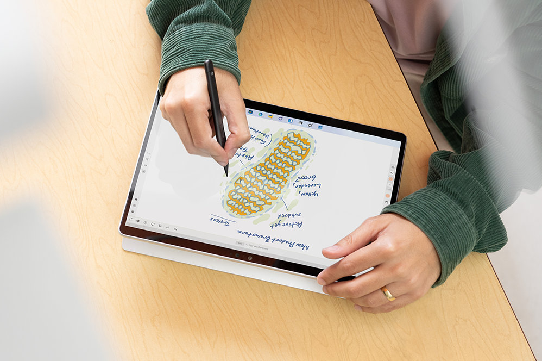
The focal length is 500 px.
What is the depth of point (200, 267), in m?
0.608
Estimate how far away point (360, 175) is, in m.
0.627
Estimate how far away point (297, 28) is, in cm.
67.4
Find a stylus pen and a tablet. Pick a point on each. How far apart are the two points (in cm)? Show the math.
Stylus pen: pixel (215, 105), depth: about 54.8 cm
Tablet: pixel (265, 189), depth: about 61.8 cm
Difference in the image plane: about 10.7 cm
Depth difference = 61.8 - 54.8 = 7.0 cm
Total distance = sqrt(difference in the image plane^2 + depth difference^2) = sqrt(10.7^2 + 7.0^2) = 12.8 cm
